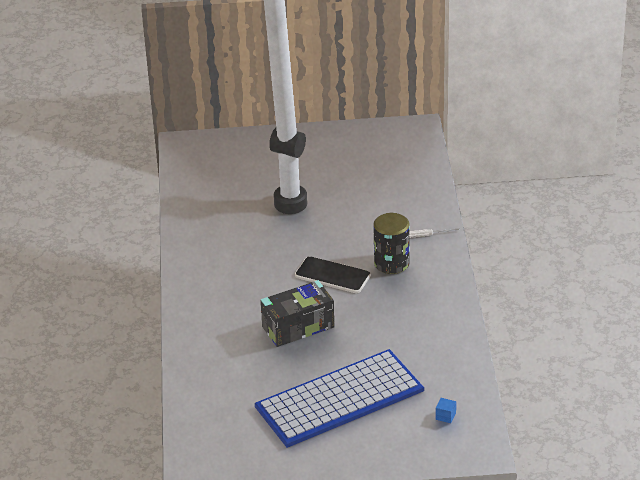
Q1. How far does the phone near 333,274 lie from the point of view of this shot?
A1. Approximately 3.95 m.

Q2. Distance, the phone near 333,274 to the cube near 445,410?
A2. Somewhere around 0.49 m.

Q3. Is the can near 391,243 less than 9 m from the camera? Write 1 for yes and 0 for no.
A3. 1

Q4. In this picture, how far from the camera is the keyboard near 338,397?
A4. The keyboard near 338,397 sits about 3.65 m away.

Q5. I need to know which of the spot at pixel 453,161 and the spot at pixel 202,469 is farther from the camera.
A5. It's the spot at pixel 453,161.

